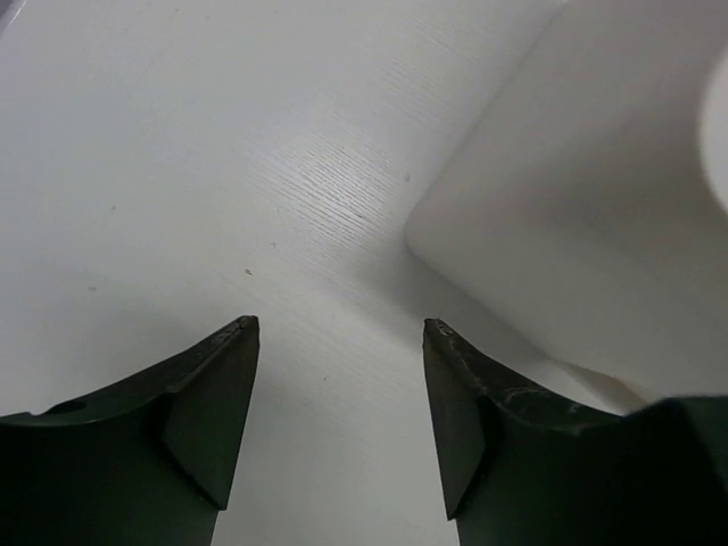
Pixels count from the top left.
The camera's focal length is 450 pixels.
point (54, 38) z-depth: 34.3 cm.
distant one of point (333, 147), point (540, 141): Point (333, 147).
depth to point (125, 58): 34.9 cm.
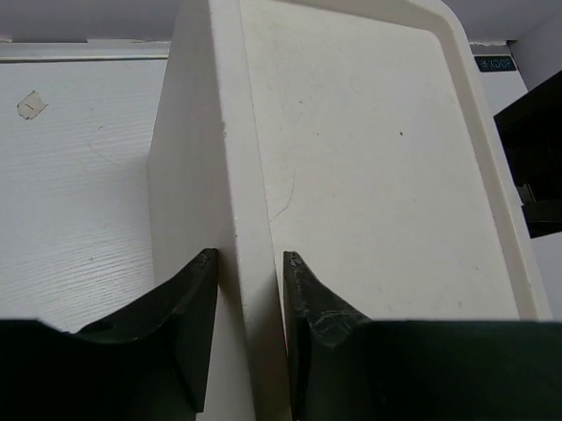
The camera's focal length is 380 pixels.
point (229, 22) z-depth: 14.8 cm.
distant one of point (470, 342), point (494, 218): Point (494, 218).
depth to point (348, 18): 23.5 cm.
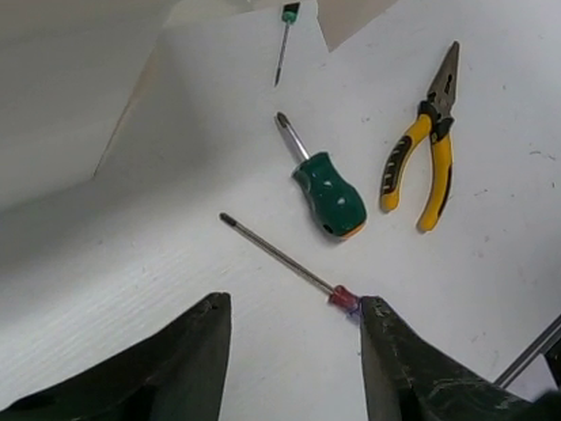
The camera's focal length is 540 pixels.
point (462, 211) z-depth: 44.3 cm.
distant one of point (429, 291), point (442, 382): Point (429, 291).
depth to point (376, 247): 40.5 cm.
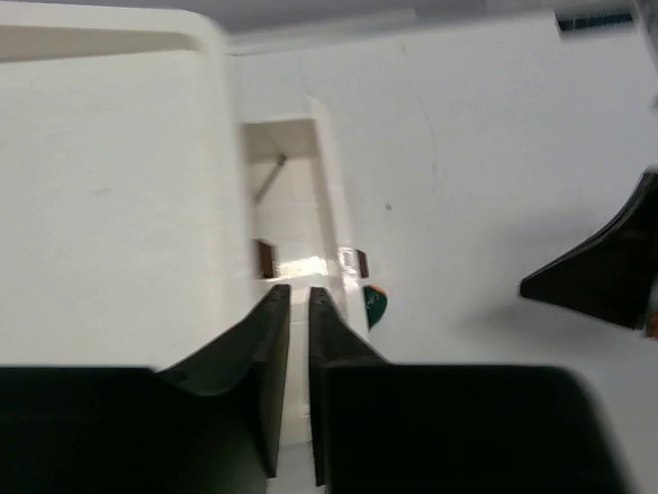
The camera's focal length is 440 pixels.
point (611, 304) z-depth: 30.0 cm.
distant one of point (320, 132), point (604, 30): Point (604, 30).
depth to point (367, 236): 48.4 cm.
